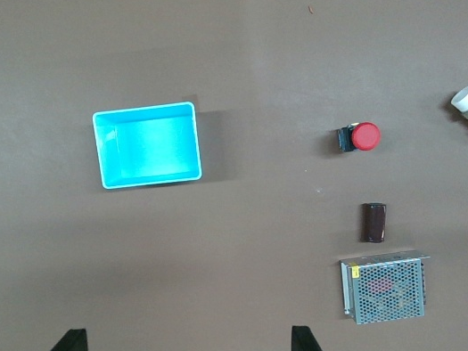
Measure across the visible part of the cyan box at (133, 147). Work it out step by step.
Real size ~ 15.5 cm
Opposite edges: (97, 152), (197, 140)
Size in the image = sqrt((197 - 97)**2 + (152 - 140)**2) = 101 px
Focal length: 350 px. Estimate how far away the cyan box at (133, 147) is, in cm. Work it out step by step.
Distance = focal length * real size / size in the image = 350 * 15.5 / 101 = 53.7 cm
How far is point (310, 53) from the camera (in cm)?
53.1
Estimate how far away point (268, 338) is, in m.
0.60
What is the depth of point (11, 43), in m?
0.54
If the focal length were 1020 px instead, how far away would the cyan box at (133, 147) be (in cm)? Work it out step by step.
Distance = focal length * real size / size in the image = 1020 * 15.5 / 101 = 156.5 cm
